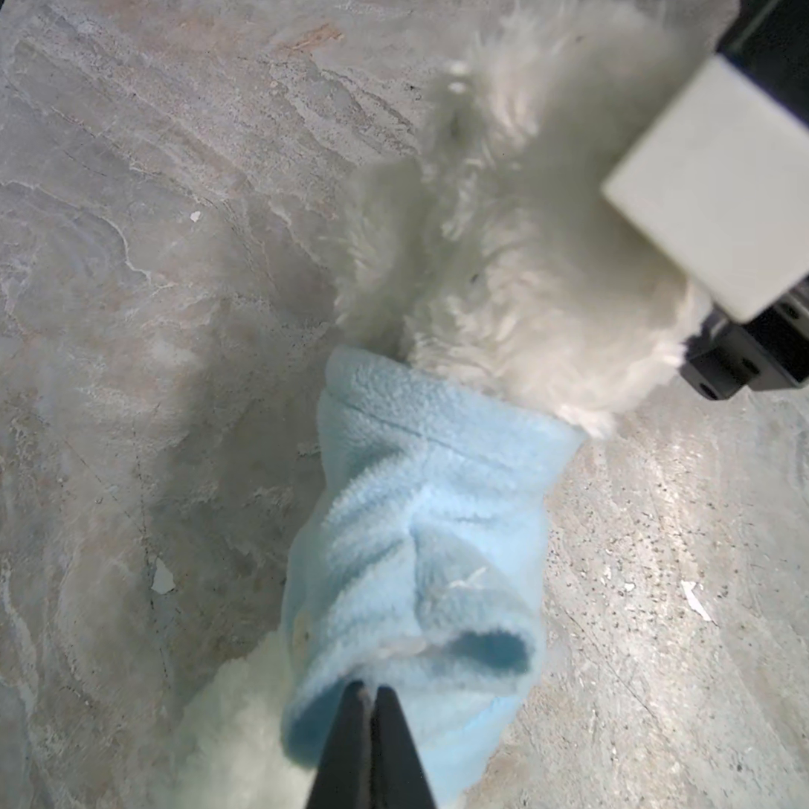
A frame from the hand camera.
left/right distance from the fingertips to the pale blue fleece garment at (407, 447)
1.3 cm to the right
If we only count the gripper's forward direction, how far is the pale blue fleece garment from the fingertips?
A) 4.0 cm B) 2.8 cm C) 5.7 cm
C
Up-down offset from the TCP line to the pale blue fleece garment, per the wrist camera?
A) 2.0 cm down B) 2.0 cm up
B
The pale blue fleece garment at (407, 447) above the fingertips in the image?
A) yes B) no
A
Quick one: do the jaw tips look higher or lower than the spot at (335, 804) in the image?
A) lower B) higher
B
